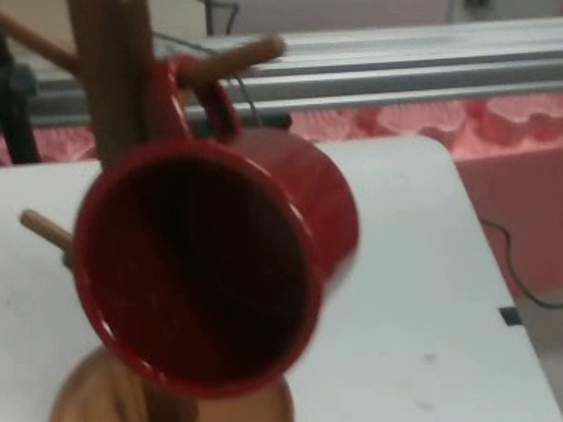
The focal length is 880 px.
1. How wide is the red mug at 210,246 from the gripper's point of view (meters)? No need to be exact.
about 0.09 m
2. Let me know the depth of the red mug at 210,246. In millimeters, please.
about 423 mm
